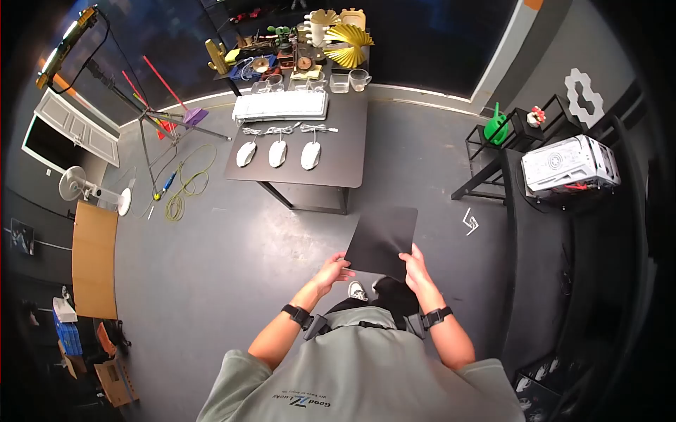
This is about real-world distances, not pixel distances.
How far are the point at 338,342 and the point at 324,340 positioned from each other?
0.047 metres

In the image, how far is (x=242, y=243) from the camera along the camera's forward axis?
147.9 centimetres

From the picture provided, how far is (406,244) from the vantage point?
1.836 ft

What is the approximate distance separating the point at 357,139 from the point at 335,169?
158mm

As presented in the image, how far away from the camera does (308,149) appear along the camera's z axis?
0.817 m

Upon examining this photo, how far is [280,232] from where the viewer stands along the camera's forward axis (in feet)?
4.970

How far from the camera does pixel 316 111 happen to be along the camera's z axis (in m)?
0.828

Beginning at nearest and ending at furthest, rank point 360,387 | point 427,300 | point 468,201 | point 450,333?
point 360,387
point 450,333
point 427,300
point 468,201

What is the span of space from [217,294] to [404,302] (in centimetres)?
147.0

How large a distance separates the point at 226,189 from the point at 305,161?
111.4 cm

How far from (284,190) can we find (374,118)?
95.9 centimetres

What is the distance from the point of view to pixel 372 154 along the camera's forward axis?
1649 mm

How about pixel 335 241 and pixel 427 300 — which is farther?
pixel 335 241

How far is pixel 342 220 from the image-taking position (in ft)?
5.049

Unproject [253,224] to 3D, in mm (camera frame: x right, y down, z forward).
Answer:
(-584, 106, 1500)

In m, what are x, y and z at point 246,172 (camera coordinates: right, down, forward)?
(-0.372, -0.157, 0.864)

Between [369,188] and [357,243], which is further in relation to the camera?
[369,188]

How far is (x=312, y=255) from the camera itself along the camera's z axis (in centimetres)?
149.5

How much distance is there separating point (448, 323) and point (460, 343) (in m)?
0.061

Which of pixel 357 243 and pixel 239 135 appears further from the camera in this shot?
pixel 239 135

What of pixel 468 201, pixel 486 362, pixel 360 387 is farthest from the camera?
pixel 468 201

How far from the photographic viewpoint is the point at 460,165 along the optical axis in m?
1.497

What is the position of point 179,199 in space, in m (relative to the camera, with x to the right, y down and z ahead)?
(-1.476, -0.094, 1.700)
